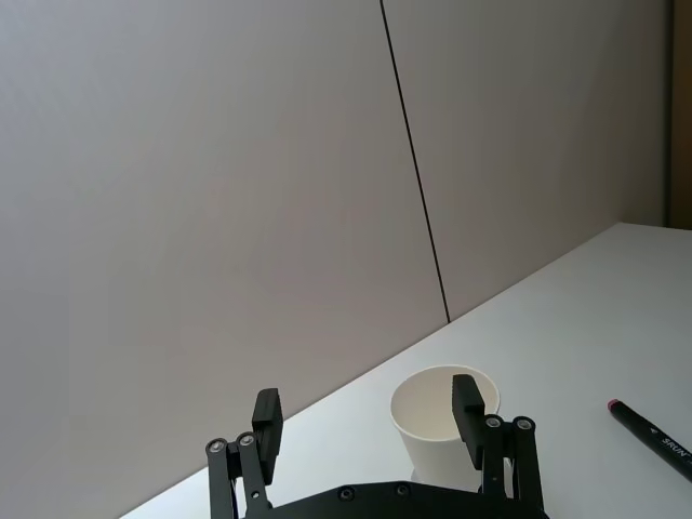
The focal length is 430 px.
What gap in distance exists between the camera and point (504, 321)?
0.581 meters

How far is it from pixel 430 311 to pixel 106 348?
400mm

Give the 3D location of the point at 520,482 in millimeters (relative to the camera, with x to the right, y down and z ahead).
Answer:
(56, 75, 138)

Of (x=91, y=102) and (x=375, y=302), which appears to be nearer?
(x=91, y=102)

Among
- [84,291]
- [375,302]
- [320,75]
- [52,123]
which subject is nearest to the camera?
[52,123]

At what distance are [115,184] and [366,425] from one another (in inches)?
14.03

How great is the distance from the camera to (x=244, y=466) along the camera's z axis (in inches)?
5.78

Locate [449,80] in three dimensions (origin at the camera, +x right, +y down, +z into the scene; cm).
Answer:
(12.8, -21.7, 53.4)

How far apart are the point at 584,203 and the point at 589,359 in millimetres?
327

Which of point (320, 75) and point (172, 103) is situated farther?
point (320, 75)

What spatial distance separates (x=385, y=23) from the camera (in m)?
0.480

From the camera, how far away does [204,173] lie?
424 mm

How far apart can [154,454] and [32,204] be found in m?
0.282

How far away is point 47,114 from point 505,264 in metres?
0.592

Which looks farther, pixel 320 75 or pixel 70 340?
pixel 320 75

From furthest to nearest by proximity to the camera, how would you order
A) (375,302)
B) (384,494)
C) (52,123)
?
1. (375,302)
2. (52,123)
3. (384,494)

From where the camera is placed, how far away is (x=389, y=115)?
507 mm

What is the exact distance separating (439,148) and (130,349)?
0.427 meters

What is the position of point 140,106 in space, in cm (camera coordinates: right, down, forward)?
(-18.9, -13.4, 38.6)

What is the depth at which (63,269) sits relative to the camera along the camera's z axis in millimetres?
382

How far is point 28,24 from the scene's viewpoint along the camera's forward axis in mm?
337

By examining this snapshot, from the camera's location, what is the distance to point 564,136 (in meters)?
0.647

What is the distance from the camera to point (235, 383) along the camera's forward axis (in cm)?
48.5
